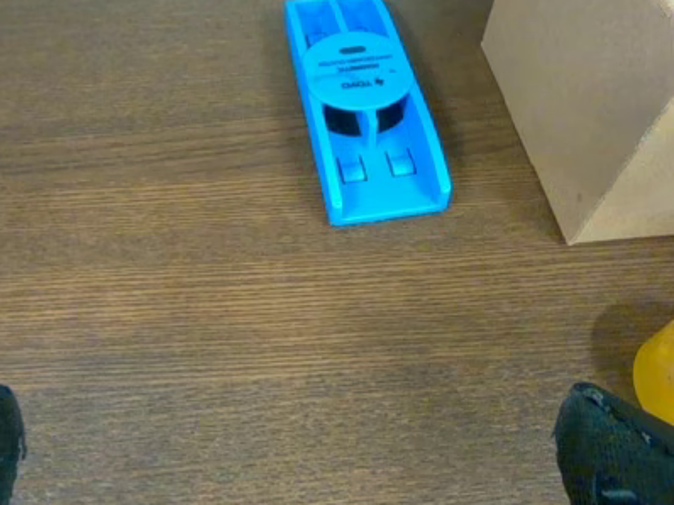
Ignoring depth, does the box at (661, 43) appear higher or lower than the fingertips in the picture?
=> Higher
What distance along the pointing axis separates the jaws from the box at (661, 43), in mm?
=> 102 mm
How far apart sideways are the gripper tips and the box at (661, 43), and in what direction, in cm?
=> Right: 11.2 cm
